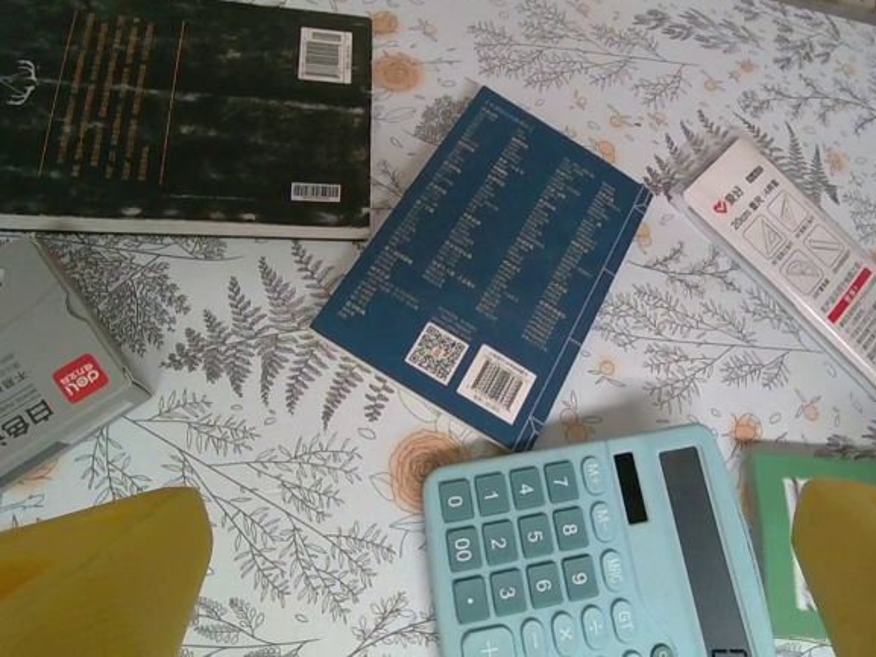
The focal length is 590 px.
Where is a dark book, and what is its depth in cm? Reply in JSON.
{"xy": [167, 103], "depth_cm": 31.0}
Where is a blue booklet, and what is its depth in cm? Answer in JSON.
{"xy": [486, 263], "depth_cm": 32.6}
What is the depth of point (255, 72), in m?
0.33
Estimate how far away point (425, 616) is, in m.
0.27
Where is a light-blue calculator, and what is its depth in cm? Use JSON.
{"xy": [585, 550], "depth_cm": 27.2}
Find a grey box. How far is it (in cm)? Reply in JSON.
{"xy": [46, 361], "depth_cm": 23.9}
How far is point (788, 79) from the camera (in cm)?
44.9
